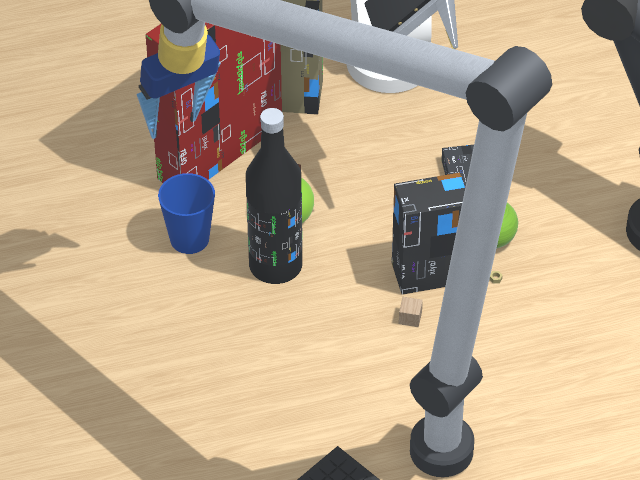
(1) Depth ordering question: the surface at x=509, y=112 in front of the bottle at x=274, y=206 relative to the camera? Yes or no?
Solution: Yes
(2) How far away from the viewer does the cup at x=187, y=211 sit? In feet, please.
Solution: In this image, the depth of the cup at x=187, y=211 is roughly 10.8 ft.
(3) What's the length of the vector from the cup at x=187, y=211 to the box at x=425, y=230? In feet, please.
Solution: distance from the cup at x=187, y=211 to the box at x=425, y=230 is roughly 1.2 ft
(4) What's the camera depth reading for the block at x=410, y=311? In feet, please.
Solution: The block at x=410, y=311 appears at a camera distance of 10.4 ft.
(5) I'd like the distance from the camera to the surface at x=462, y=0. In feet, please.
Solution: The surface at x=462, y=0 sits 11.9 ft from the camera.
